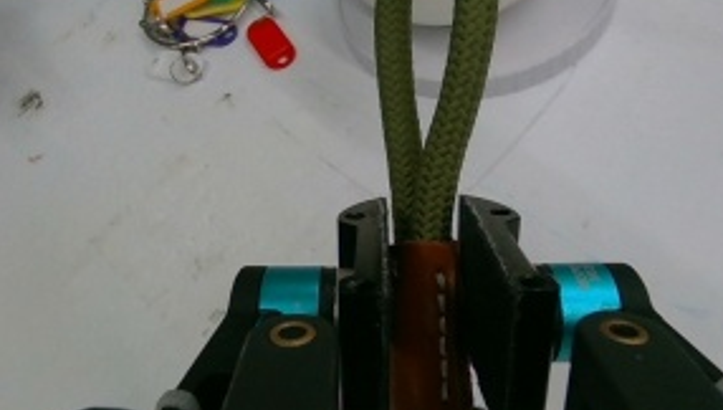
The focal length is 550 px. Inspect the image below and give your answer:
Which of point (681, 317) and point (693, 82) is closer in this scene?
point (681, 317)

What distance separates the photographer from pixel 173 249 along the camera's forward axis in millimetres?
304

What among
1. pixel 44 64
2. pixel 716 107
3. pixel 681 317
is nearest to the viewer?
pixel 681 317

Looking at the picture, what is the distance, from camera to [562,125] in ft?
0.942

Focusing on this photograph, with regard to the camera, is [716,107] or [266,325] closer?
[266,325]

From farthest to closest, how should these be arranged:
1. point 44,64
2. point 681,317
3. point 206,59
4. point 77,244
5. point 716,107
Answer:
1. point 44,64
2. point 206,59
3. point 77,244
4. point 716,107
5. point 681,317

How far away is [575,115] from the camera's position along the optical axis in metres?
0.288

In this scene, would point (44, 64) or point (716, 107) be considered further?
point (44, 64)

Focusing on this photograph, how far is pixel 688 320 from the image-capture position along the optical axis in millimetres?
228

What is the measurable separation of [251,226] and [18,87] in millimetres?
241

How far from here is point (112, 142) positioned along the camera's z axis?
0.356 m

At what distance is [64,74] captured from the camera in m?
0.402

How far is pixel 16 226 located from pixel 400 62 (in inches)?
12.69

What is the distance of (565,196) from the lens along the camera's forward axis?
0.877 feet

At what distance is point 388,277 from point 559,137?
0.734 feet

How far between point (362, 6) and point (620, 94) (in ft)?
0.520

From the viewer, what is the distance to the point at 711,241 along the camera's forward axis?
0.791 feet

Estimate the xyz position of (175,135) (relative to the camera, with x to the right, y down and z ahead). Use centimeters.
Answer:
(-11.6, -4.3, 34.6)

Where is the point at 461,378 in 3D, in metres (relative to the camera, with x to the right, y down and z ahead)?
(0.018, 0.031, 0.096)

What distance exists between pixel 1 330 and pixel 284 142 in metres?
0.190

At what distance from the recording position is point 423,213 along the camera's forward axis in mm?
103

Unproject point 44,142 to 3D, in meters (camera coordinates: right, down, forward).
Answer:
(-0.213, -0.041, 0.371)

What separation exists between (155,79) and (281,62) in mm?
92
